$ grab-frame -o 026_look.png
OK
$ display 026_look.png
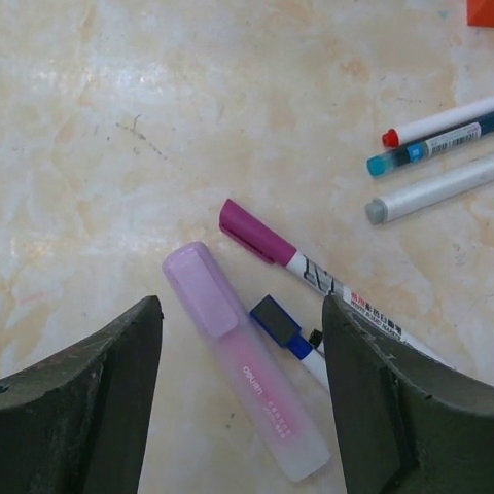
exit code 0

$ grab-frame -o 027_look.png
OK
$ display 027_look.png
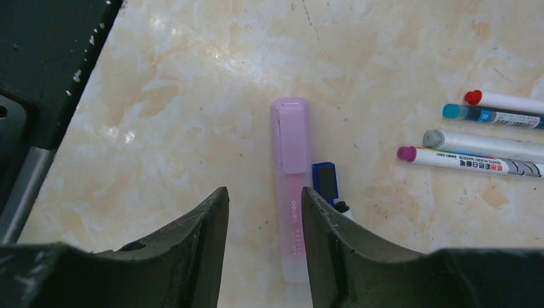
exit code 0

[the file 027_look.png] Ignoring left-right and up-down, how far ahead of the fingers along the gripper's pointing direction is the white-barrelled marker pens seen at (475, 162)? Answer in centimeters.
3.1 centimeters
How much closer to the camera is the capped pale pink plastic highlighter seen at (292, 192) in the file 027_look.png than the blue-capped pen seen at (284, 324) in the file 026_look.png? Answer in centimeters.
3.4 centimeters
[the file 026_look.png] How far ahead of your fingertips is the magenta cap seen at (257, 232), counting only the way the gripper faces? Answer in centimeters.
6.5 centimeters
